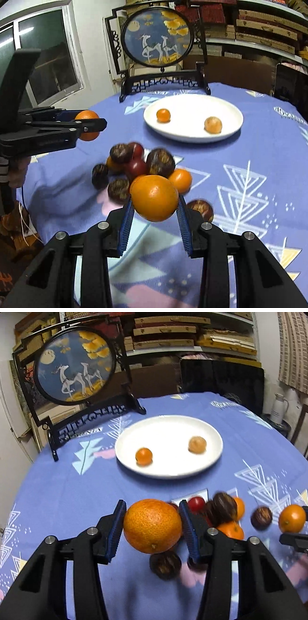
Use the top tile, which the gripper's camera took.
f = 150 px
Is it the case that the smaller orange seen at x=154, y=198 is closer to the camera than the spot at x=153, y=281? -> yes
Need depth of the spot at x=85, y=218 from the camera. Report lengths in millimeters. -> 195 millimeters
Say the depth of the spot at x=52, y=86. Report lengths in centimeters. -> 107.5 centimeters
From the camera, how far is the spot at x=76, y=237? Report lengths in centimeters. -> 6.4 centimeters
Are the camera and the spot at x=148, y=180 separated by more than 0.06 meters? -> yes
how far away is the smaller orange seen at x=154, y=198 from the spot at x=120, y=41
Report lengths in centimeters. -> 67.6 centimeters
